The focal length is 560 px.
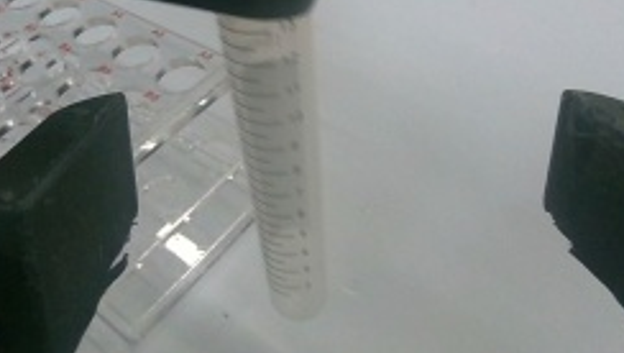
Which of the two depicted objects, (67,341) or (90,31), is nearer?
(67,341)

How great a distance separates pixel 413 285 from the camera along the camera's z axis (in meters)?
0.202

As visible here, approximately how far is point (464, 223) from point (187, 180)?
0.365 ft

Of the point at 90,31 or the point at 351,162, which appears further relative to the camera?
the point at 351,162

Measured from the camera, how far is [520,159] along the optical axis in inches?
9.16

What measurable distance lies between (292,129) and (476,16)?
224mm

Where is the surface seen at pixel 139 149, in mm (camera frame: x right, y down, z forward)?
(-50, -8, 160)

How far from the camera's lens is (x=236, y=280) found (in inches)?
8.25

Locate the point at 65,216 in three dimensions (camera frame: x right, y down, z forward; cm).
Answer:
(-3.3, 0.5, 7.5)

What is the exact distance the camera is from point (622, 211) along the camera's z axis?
0.085 meters

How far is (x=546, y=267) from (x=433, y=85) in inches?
4.01

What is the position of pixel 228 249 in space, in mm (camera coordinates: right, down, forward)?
(-32, 28, 218)

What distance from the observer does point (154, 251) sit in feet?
0.711

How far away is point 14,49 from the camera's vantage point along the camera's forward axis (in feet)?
0.657

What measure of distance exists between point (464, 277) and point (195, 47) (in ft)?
0.409

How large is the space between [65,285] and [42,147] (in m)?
0.020

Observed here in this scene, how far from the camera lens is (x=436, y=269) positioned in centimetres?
20.5

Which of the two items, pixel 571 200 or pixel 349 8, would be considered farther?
pixel 349 8

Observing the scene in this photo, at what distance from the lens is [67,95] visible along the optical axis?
181mm

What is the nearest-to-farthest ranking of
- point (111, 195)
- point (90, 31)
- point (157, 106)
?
point (111, 195) < point (157, 106) < point (90, 31)

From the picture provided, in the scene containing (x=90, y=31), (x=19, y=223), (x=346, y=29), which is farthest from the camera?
(x=346, y=29)

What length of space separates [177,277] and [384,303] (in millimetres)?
77

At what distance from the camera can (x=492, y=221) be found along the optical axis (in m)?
0.216
